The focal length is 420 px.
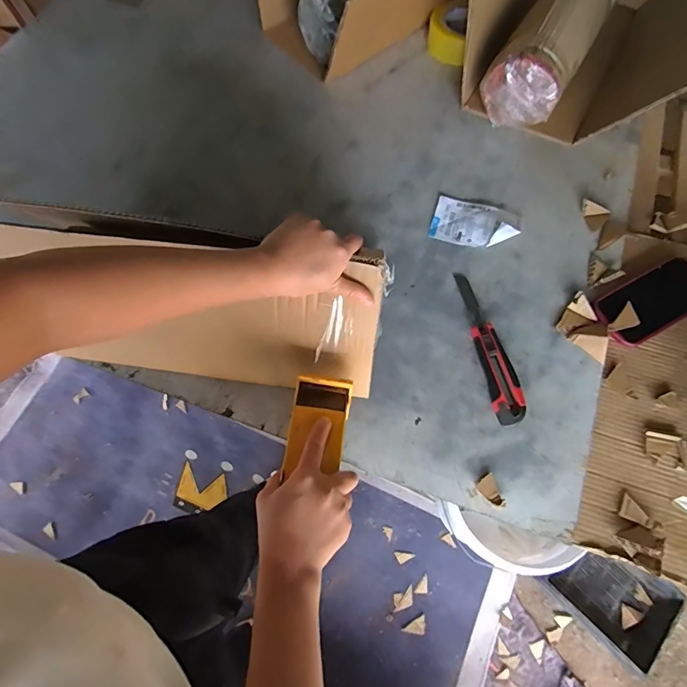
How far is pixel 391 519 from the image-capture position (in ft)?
3.916

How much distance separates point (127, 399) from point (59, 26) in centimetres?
93.6

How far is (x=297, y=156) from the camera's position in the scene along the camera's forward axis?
2.340ft

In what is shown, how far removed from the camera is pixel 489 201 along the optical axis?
0.656 metres

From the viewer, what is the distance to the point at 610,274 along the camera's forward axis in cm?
58.8

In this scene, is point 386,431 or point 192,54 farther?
point 192,54

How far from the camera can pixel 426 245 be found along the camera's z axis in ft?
2.085

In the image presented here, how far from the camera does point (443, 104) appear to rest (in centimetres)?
73.0

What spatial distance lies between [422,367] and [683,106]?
645mm

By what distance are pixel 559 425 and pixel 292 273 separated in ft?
1.240

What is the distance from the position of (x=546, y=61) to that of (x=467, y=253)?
288 millimetres

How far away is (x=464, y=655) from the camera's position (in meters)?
1.068

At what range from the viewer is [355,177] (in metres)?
0.688

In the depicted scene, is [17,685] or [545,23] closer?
[17,685]

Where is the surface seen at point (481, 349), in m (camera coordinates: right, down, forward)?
(0.185, 0.009, 0.562)

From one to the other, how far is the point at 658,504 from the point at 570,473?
98mm

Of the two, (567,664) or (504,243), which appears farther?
(567,664)

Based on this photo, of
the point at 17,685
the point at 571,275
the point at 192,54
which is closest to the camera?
the point at 17,685

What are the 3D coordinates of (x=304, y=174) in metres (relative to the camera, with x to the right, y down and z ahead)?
(-0.064, -0.279, 0.691)

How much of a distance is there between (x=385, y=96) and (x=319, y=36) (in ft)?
0.488

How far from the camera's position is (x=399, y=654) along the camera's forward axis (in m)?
1.066

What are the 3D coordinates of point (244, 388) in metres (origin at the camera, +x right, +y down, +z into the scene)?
(-0.134, 0.060, 0.566)

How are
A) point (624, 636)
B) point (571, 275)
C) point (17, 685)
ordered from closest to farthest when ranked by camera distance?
point (17, 685) < point (571, 275) < point (624, 636)
